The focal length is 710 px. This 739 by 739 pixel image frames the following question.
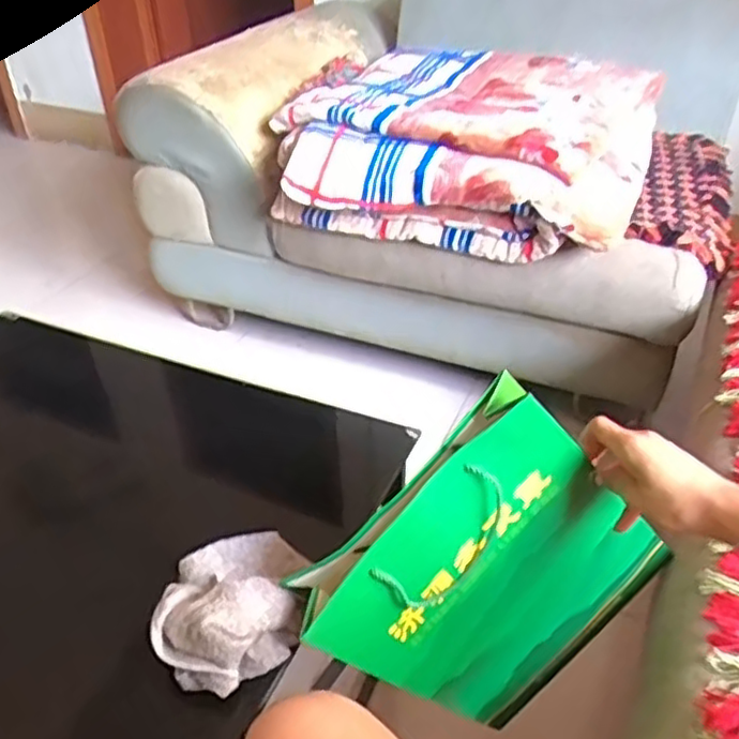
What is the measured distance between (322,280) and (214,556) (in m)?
0.924

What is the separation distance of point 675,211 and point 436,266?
17.48 inches

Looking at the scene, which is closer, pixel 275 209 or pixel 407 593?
pixel 407 593

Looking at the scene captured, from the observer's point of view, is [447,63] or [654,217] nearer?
[654,217]

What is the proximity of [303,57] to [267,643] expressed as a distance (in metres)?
1.326

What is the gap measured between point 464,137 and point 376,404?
2.586 feet

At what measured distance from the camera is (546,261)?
1251 millimetres

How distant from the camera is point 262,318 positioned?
174.3 cm

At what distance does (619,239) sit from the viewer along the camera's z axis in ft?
3.927

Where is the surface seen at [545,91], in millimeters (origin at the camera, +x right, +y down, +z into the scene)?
(336, -530, 1364)

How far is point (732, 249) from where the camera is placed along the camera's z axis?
1.285 m

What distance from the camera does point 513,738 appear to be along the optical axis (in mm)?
1268

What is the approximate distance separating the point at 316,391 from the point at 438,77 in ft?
2.651

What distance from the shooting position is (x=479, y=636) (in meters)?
0.732

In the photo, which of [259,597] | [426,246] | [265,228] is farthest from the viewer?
[265,228]

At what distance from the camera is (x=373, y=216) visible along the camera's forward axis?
131.5 centimetres

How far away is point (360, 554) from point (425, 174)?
30.65 inches

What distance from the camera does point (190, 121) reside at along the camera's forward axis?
138.2cm

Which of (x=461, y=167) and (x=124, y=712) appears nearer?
(x=124, y=712)

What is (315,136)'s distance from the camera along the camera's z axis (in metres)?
1.284

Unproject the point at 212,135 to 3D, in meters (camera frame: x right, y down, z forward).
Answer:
(-0.302, -0.451, 1.377)

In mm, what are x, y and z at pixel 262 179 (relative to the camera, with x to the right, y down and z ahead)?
(-212, -378, 1422)

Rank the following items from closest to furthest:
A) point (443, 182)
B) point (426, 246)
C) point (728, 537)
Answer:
point (728, 537)
point (443, 182)
point (426, 246)
